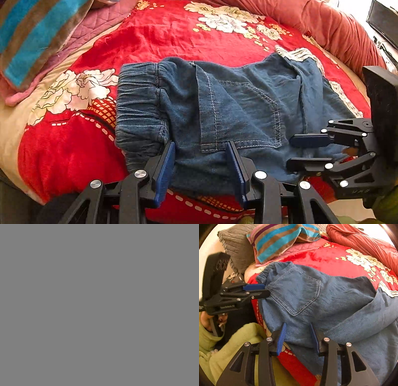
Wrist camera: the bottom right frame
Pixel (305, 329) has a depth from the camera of 11.4cm.
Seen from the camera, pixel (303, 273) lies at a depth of 18.5cm.
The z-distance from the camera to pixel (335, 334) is 9.4cm.
